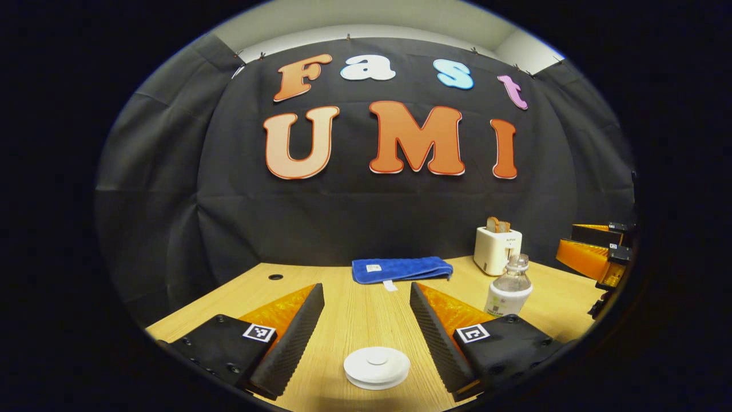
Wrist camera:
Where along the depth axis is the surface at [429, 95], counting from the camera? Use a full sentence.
The surface at [429, 95] has a depth from the camera of 0.600 m.

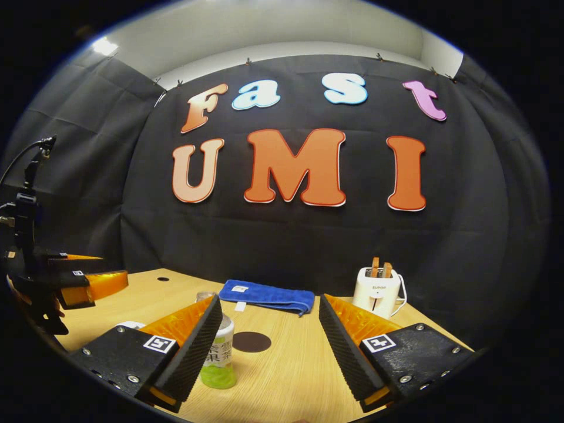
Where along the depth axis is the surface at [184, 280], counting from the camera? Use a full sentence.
The surface at [184, 280] has a depth from the camera of 0.680 m.

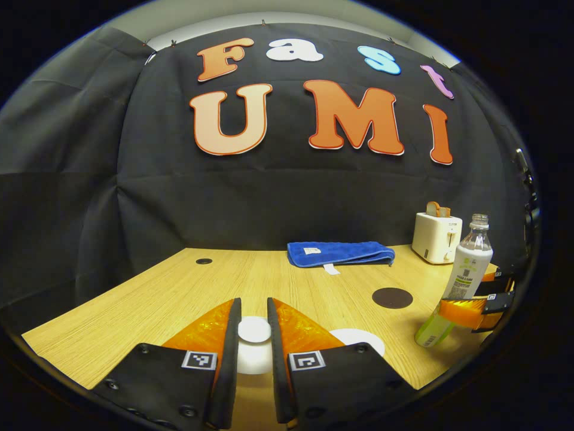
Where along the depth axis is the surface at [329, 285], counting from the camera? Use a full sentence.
The surface at [329, 285] has a depth from the camera of 0.475 m.

